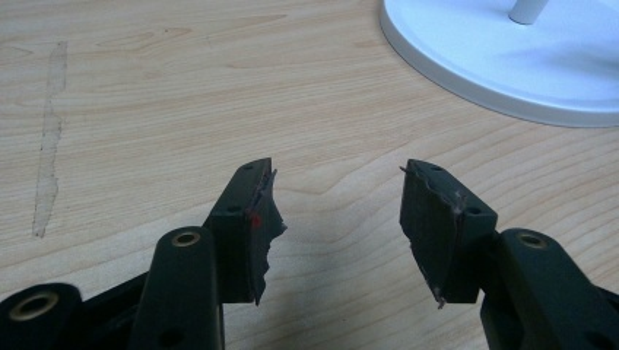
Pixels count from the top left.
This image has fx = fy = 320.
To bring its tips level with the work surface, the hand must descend 1.3 in.
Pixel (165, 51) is 0.0 in above the work surface.
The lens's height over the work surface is 5.1 in.
